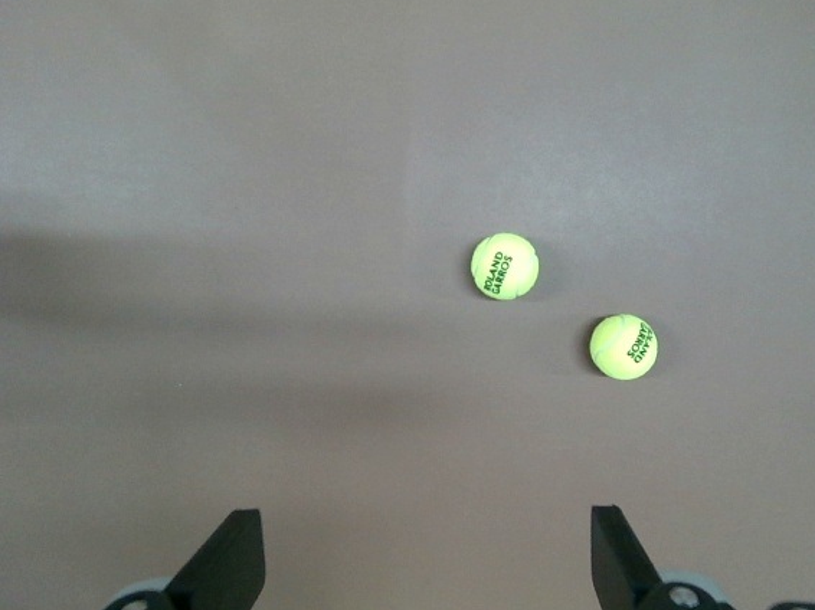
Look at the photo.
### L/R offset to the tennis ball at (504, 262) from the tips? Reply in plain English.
Compared with the fingertips, the tennis ball at (504, 262) sits off to the side by 0.054 m right.

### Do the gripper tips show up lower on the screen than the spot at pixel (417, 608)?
No.

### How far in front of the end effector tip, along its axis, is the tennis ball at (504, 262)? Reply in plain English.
Measured along the approach axis, the fingertips are short of the tennis ball at (504, 262) by 0.389 m.

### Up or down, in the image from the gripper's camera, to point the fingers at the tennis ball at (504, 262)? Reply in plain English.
In the gripper's camera frame, the direction toward the tennis ball at (504, 262) is up.

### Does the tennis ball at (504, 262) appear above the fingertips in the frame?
Yes.

